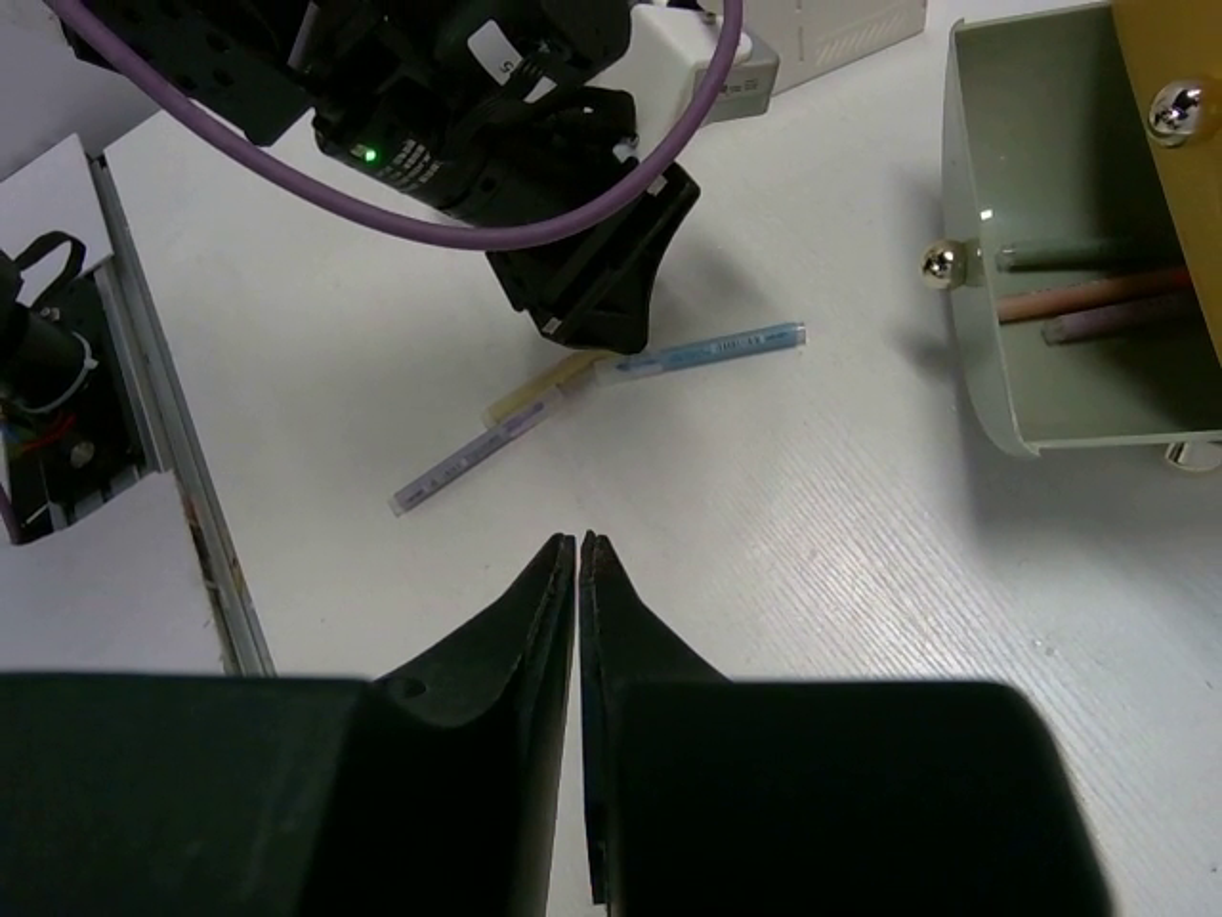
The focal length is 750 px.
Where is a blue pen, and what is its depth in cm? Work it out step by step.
Position in the image: (787, 335)
Opposite edges: (596, 374), (804, 333)
Size in pixels = √((804 - 596)² + (374 - 333)²) = 212 px
Actual size ≈ 11.9 cm
Distance = focal length · actual size / size in pixels = 750 · 11.9 / 212 = 42.1 cm
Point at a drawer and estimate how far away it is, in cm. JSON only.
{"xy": [1045, 161], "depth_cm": 36.8}
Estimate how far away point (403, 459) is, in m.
0.45
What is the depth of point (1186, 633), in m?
0.31
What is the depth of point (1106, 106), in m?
0.35
